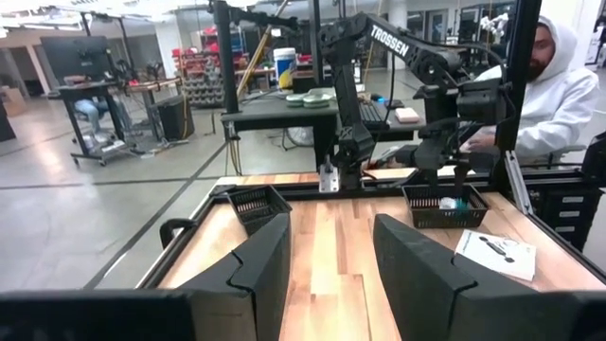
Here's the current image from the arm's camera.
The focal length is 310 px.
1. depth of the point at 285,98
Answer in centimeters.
117.8 cm
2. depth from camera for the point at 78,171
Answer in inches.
123.3 in
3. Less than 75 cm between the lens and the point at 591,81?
nope
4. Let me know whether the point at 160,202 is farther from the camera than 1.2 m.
yep
